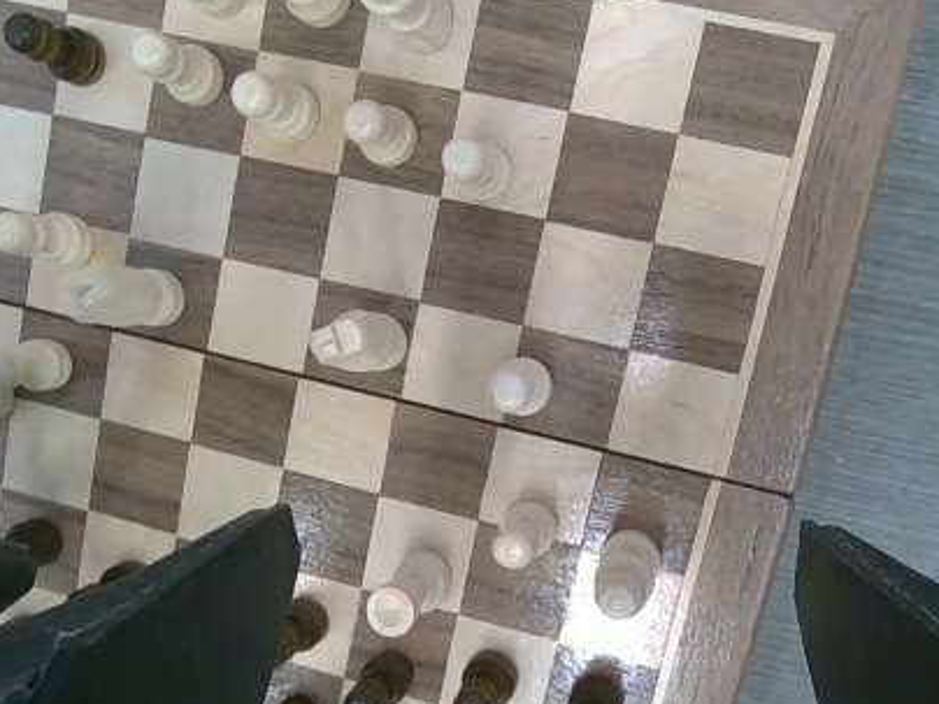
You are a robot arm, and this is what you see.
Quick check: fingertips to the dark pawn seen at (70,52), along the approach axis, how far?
16.2 cm
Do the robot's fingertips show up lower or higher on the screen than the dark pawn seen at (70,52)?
Lower
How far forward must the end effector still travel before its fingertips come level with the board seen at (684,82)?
14.5 cm
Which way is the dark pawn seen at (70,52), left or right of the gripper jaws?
Left
